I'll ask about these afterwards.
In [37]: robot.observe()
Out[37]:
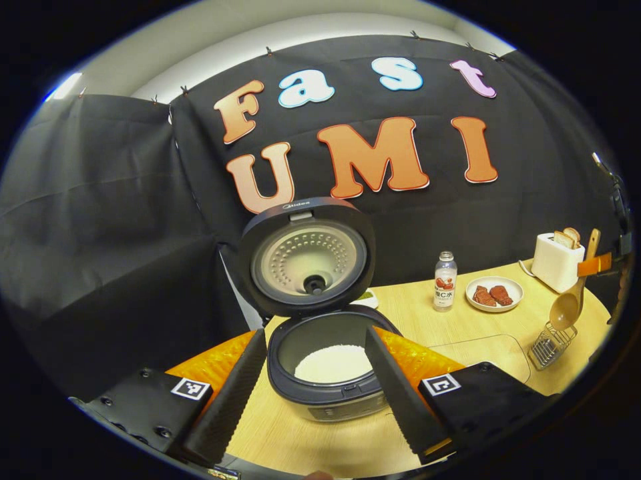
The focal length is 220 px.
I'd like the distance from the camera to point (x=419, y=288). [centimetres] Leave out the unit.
69.7

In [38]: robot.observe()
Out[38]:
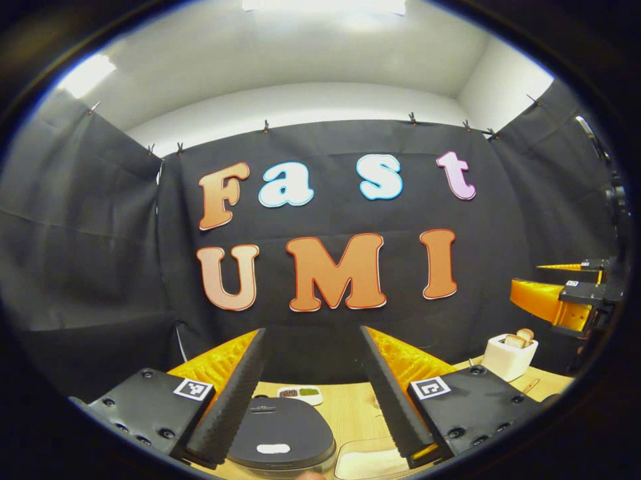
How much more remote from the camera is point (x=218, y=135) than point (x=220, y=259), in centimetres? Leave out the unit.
38.4

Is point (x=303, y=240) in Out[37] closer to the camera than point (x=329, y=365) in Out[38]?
Yep.

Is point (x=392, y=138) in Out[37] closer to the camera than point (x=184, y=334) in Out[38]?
Yep.

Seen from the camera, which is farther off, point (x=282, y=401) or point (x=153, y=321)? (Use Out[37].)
point (x=153, y=321)

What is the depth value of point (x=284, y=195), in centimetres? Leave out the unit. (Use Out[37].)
83.6

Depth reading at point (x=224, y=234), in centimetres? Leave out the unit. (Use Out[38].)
88.8

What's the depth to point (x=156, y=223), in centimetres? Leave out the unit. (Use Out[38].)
93.3

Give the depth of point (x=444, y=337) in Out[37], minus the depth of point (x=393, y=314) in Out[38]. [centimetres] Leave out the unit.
-28.0

